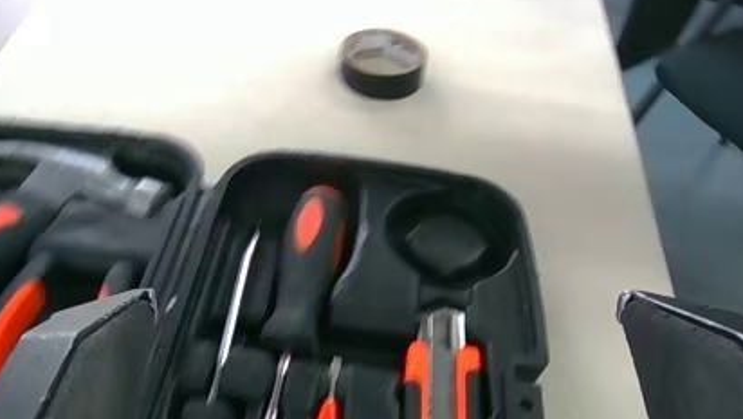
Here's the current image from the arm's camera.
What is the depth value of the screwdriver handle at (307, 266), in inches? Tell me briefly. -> The z-distance from the camera to the screwdriver handle at (307, 266) is 11.7 inches.
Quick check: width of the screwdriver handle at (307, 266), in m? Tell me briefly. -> From the image, the width of the screwdriver handle at (307, 266) is estimated at 0.024 metres.
